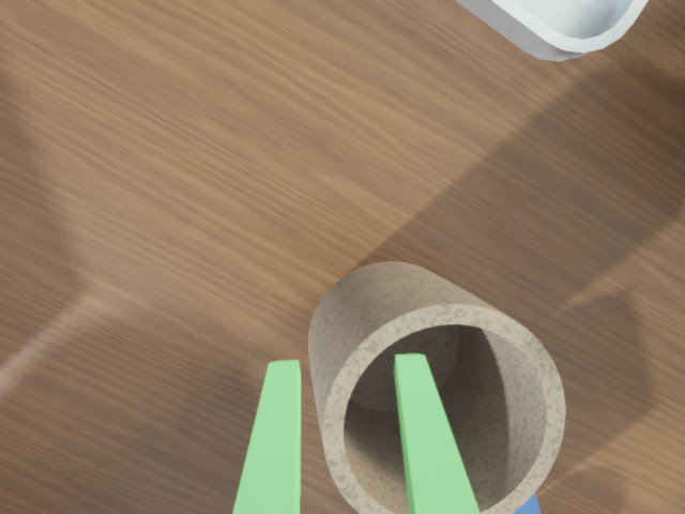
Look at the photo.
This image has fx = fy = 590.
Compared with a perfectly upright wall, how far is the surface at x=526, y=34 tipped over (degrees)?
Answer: 0°.
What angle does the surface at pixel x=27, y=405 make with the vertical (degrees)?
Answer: 90°.
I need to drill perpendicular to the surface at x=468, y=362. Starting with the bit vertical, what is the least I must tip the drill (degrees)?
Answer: 88°.
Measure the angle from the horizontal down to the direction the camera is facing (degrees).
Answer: 78°.
